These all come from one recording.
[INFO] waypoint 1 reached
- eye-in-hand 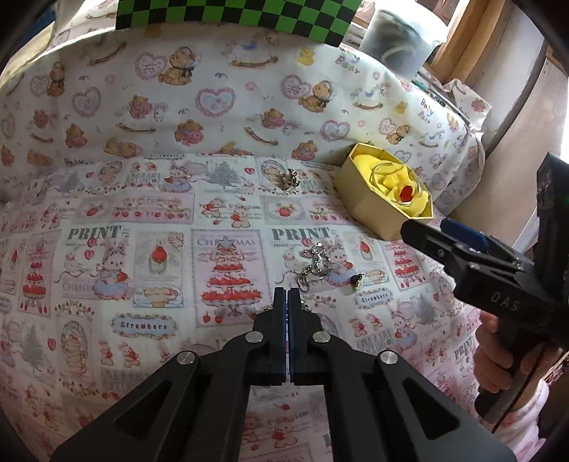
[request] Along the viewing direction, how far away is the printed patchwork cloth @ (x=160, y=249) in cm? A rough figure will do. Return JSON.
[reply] {"result_cm": 14}
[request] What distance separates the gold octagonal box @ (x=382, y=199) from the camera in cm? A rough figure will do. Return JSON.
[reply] {"result_cm": 19}
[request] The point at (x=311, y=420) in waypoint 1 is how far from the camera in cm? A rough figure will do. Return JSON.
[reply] {"result_cm": 10}
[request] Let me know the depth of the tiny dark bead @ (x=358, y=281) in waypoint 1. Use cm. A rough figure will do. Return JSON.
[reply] {"result_cm": 17}
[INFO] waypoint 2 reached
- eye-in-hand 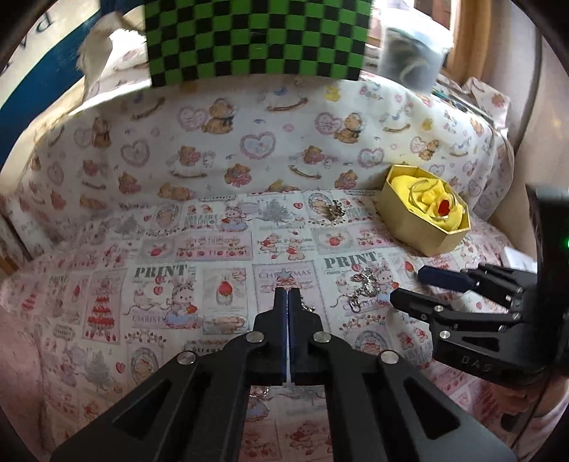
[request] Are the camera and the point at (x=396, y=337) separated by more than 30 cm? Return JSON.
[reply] {"result": false}
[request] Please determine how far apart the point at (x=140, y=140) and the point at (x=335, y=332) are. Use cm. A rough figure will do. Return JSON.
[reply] {"result_cm": 25}
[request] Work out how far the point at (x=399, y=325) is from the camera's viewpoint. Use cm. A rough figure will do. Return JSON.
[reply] {"result_cm": 15}
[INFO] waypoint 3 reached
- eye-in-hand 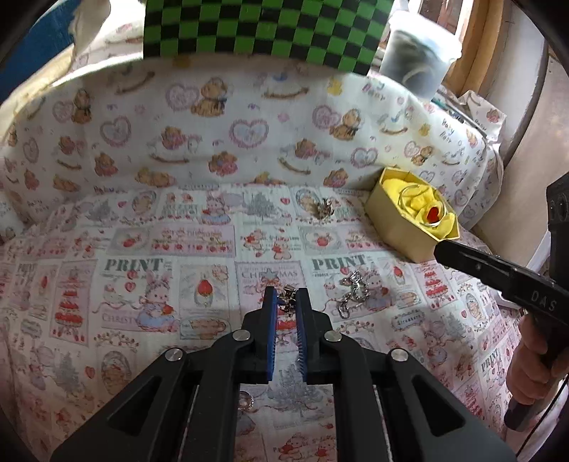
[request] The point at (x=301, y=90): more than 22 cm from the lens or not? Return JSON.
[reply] {"result": false}
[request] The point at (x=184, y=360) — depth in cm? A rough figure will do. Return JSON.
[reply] {"result_cm": 6}
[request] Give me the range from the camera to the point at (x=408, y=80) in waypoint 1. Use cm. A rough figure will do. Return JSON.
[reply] {"result_cm": 18}
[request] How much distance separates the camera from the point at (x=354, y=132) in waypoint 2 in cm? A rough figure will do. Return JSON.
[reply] {"result_cm": 20}
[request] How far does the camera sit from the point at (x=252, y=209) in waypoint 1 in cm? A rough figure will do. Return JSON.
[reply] {"result_cm": 18}
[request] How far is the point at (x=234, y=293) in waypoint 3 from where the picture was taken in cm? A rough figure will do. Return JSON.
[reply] {"result_cm": 15}
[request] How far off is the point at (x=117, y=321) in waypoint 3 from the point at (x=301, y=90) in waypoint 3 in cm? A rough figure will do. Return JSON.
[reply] {"result_cm": 23}
